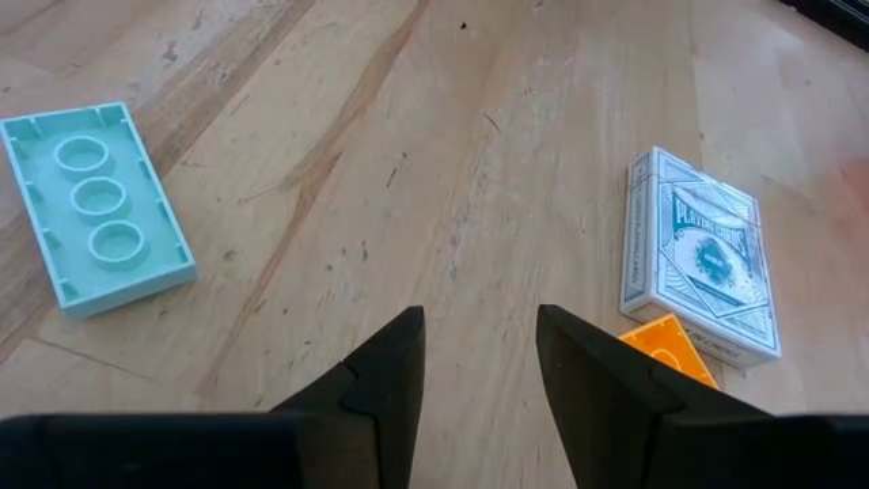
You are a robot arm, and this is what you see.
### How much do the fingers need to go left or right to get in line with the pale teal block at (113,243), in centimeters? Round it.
Left by 10 cm.

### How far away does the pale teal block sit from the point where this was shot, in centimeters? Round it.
Roughly 12 cm.

